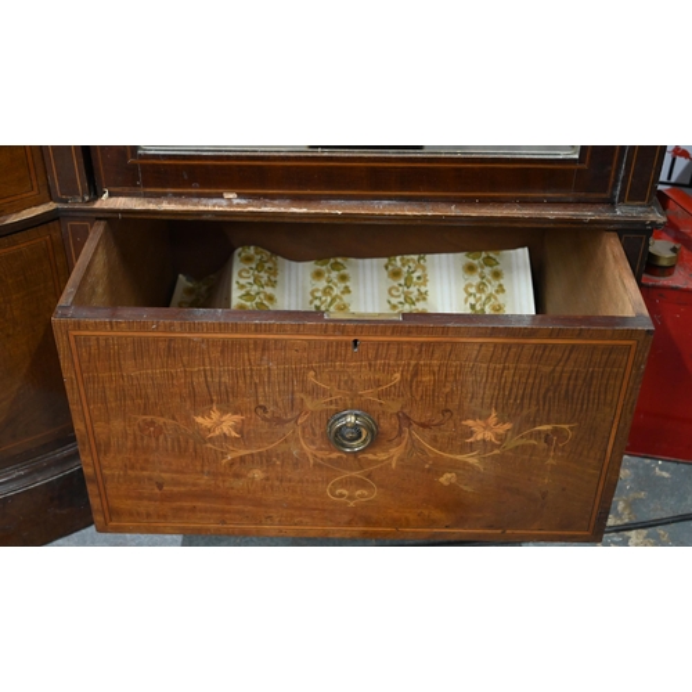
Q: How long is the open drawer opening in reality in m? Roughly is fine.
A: 0.6
